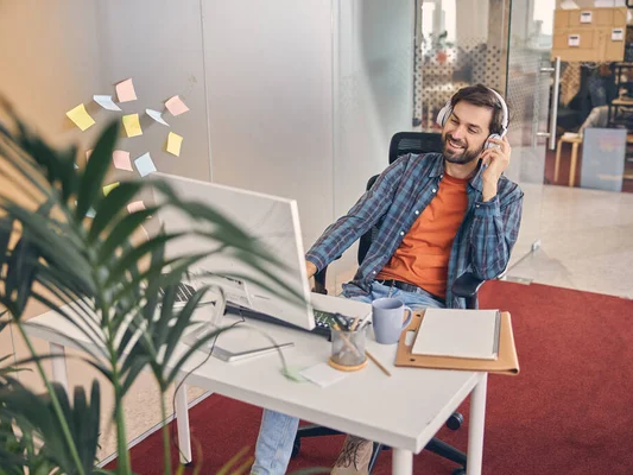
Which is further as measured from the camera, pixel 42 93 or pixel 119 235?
pixel 42 93

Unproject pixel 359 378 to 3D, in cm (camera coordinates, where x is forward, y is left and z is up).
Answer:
(170, -10, -32)

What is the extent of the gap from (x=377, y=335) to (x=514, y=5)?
290cm

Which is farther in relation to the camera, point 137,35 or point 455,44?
point 455,44

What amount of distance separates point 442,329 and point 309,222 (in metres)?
1.98

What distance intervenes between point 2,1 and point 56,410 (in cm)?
145

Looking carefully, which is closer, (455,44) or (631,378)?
(631,378)

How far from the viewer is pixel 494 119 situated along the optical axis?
2.55 m

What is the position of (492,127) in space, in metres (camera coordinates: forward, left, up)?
(2.56, -0.60, 0.38)

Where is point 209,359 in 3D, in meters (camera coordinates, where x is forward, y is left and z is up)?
(1.80, 0.26, -0.29)

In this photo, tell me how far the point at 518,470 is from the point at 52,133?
185cm

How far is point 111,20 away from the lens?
245 centimetres

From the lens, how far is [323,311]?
2.00m

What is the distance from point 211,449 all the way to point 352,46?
7.58 feet

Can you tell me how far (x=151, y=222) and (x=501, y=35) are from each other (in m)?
2.45

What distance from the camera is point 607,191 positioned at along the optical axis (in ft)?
16.5

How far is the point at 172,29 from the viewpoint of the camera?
271 centimetres

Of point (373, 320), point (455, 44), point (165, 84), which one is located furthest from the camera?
point (455, 44)

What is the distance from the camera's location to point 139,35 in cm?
258

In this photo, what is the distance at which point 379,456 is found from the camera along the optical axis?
2.56 meters

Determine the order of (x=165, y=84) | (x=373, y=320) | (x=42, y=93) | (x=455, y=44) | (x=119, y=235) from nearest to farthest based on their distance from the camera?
(x=119, y=235) → (x=373, y=320) → (x=42, y=93) → (x=165, y=84) → (x=455, y=44)

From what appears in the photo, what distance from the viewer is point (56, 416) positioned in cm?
112

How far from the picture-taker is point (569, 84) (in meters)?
4.46
